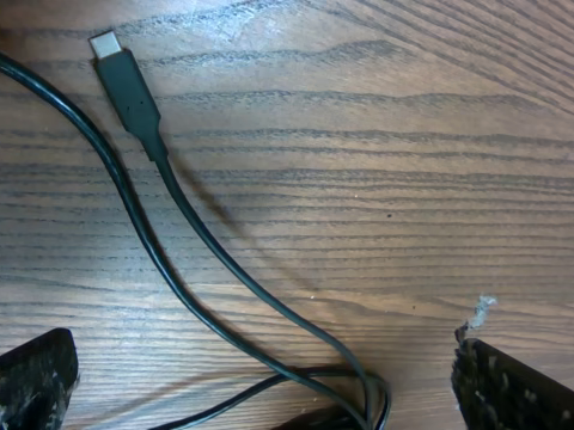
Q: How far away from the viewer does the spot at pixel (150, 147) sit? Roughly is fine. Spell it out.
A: five inches
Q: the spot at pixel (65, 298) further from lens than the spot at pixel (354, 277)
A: no
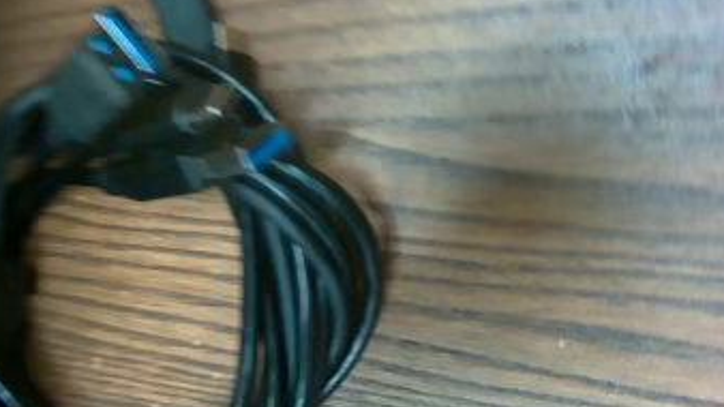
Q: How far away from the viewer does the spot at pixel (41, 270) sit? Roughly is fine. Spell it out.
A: seven inches
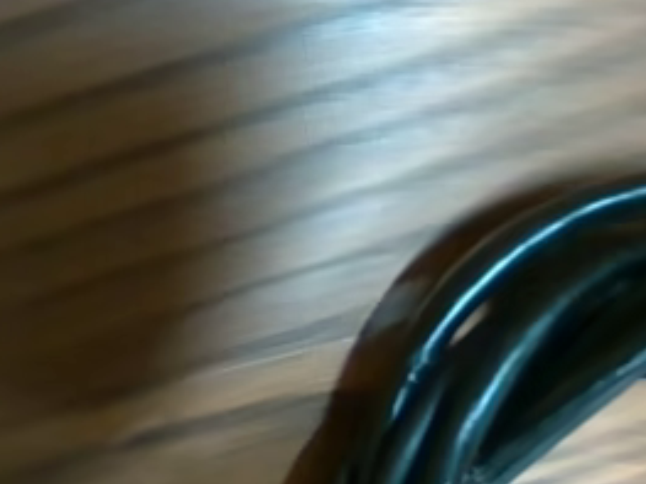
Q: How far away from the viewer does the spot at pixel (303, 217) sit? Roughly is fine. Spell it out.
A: four inches
